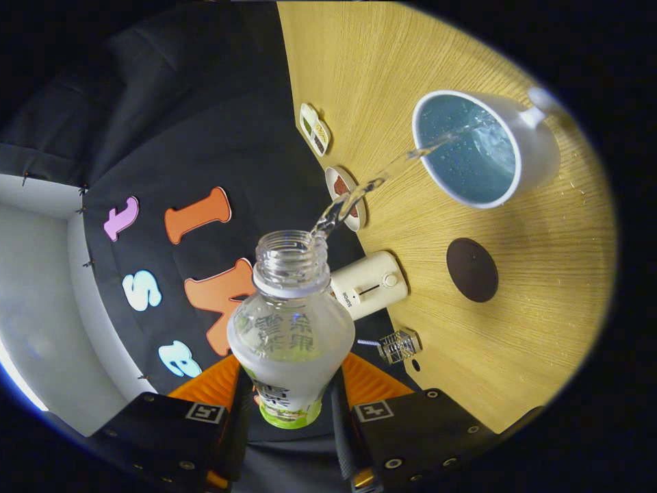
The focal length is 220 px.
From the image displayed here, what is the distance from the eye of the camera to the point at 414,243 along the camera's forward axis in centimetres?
38.2

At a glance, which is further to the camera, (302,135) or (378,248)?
(302,135)

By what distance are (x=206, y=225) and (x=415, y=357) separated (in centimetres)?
86.8

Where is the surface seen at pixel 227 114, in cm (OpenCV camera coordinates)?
(-43.2, -72.2, 79.3)

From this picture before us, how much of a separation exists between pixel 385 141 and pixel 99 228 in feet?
4.62

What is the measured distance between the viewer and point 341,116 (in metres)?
0.39

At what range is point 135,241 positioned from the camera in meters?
0.73

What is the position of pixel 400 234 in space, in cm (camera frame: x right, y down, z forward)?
(13.9, -2.7, 41.9)

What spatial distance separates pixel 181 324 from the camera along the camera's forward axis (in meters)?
0.70

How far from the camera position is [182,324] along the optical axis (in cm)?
70.3

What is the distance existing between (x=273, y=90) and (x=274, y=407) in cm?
123.3

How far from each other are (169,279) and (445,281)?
0.91 metres

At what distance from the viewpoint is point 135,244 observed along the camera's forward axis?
28.76 inches

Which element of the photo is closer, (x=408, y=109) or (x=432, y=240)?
(x=408, y=109)

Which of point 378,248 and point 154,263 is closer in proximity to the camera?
point 378,248

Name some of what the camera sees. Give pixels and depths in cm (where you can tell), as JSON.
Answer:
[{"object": "dark round coaster", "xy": [471, 270], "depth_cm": 25.8}, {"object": "wooden table", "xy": [532, 329]}, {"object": "white cup", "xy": [487, 147]}, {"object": "little clear cube", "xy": [399, 346]}, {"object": "bottle", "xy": [291, 335], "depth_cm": 8.7}]

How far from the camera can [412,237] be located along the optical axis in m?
0.38

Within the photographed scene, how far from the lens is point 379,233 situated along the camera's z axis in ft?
1.67
